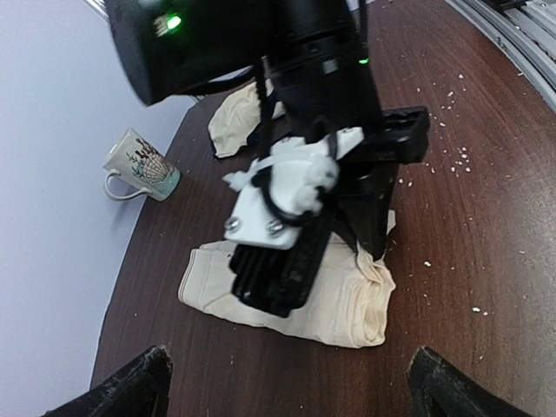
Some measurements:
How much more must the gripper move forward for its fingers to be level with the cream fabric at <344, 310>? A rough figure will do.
Roughly 4 in
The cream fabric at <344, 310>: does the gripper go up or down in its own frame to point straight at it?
Down
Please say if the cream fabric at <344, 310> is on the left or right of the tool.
Right
